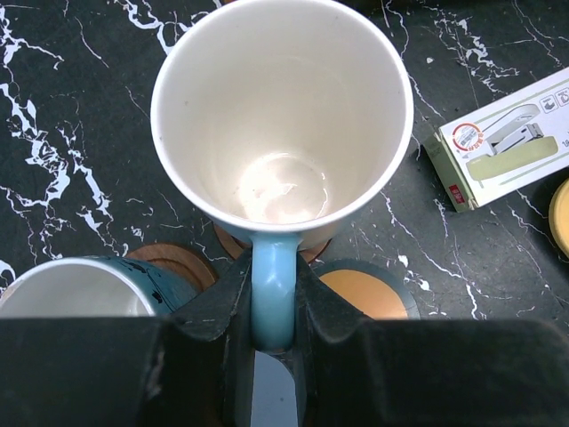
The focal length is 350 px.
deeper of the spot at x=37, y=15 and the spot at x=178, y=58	the spot at x=37, y=15
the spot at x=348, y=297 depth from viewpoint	24.1 centimetres
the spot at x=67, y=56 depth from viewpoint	27.7 centimetres
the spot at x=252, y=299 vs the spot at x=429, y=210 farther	the spot at x=429, y=210
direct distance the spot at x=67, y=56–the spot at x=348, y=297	28.8 centimetres
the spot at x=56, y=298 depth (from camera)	17.3 centimetres
